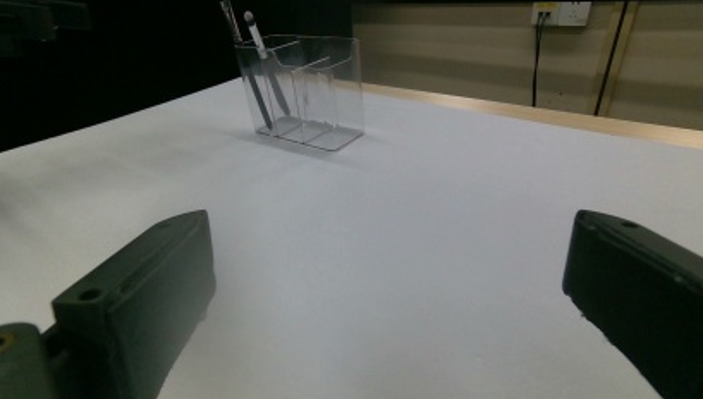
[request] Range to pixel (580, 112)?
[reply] 1.34 m
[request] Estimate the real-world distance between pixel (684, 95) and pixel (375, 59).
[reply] 1.13 m
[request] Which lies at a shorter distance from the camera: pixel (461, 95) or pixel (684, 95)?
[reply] pixel (684, 95)
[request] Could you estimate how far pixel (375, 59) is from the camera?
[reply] 1.71 m
